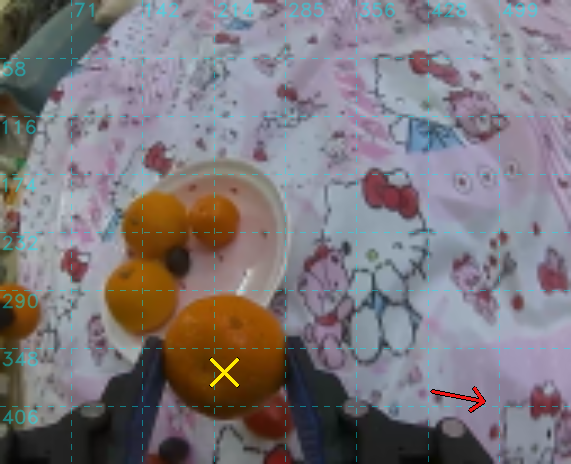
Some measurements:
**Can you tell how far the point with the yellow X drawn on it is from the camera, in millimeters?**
94 mm, roughly.

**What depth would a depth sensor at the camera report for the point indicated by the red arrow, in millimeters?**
The camera is 154 mm from the point indicated by the red arrow.

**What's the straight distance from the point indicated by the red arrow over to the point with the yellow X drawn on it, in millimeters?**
Roughly 160 mm.

